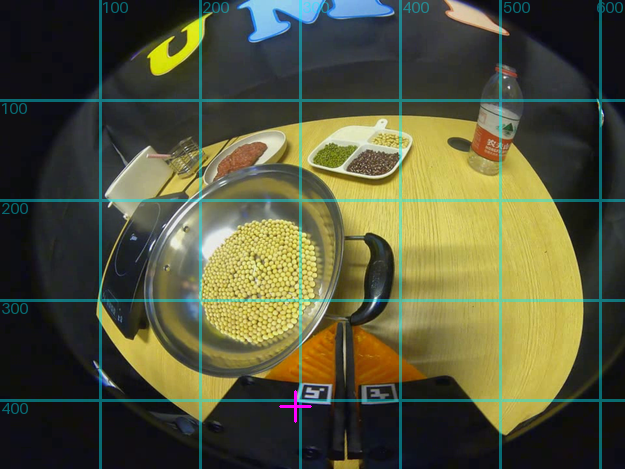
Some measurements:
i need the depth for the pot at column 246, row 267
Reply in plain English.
It's about 25.2 centimeters away.
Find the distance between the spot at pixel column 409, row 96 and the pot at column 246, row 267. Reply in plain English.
About 55.9 centimeters, straight-line.
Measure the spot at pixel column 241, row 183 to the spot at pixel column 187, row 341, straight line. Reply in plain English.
Just about 24.1 centimeters.
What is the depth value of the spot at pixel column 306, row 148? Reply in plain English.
Roughly 41.2 centimeters from the viewpoint.
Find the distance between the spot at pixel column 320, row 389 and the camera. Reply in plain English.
Its depth is about 6.1 centimeters.
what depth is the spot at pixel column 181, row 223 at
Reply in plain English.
Around 27.6 centimeters.
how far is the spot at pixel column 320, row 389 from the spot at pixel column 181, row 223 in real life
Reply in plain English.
approx 30.9 centimeters
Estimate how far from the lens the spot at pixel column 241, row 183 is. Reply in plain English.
Looks like 27.3 centimeters.
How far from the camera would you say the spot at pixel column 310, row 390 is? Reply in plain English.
Approximately 6.1 centimeters.
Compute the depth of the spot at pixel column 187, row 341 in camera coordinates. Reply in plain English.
Estimated at 18.1 centimeters.
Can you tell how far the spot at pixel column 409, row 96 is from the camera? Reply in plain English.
I'd say 37.5 centimeters.
